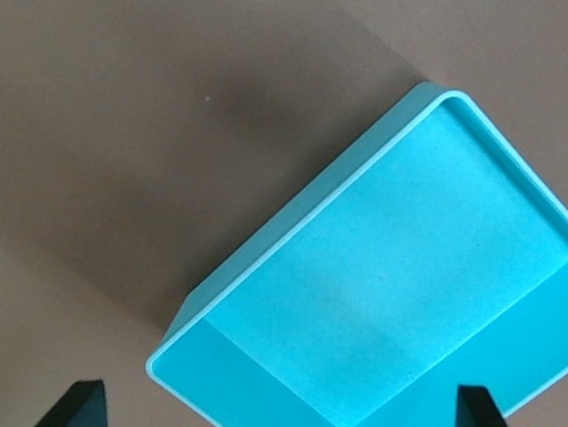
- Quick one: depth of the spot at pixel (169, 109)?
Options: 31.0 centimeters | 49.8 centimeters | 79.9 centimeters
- 49.8 centimeters
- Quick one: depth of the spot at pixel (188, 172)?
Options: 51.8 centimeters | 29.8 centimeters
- 51.8 centimeters
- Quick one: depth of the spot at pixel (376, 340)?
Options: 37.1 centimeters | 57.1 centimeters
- 57.1 centimeters
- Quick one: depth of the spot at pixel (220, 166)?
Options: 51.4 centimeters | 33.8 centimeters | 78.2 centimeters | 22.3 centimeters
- 51.4 centimeters
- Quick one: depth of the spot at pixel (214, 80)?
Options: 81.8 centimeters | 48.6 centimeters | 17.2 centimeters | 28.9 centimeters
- 48.6 centimeters
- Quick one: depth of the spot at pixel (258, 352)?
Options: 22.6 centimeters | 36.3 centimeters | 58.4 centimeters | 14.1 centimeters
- 58.4 centimeters
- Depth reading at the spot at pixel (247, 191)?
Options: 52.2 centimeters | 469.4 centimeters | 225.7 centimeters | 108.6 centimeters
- 52.2 centimeters
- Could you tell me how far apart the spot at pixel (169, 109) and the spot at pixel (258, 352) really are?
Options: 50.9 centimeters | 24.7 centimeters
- 24.7 centimeters
